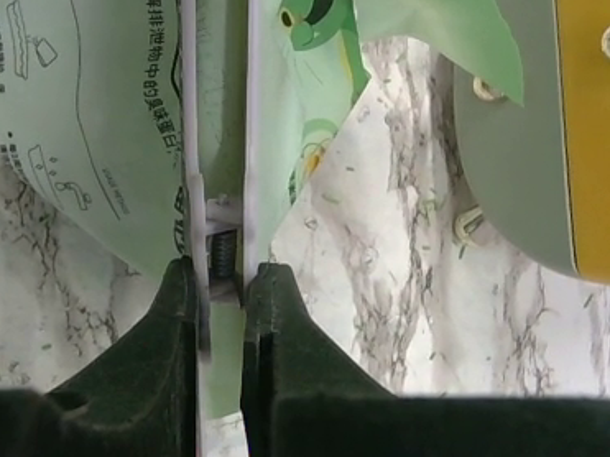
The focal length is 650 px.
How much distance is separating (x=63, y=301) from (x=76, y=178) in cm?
10.3

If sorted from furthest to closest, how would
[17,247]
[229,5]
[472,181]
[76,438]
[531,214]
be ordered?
[472,181], [531,214], [17,247], [229,5], [76,438]

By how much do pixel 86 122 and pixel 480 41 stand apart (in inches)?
6.34

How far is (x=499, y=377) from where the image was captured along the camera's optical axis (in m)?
0.441

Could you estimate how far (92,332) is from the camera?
294 mm

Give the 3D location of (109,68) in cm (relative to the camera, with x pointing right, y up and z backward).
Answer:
(-5.9, 4.8, -18.8)

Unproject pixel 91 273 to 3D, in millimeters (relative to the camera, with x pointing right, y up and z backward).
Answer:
(-99, -21, -296)

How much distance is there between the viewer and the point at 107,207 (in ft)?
0.678

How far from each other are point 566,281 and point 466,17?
295mm

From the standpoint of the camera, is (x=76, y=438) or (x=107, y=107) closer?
(x=76, y=438)

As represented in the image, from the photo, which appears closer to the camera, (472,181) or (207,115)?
(207,115)

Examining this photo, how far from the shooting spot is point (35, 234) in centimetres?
28.3

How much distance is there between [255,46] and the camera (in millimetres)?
141

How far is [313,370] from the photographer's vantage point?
8.4cm

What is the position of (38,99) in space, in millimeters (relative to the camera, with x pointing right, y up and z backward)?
(-84, 41, -197)

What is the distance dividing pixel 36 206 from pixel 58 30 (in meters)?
0.117

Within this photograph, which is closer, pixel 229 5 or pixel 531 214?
pixel 229 5

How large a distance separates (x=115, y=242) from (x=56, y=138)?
0.039m

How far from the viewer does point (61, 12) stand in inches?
7.33

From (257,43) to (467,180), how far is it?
11.12 inches

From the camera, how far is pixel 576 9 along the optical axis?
34.0cm

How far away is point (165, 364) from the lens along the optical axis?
8.5cm

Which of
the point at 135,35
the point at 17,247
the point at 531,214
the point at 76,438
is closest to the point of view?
the point at 76,438
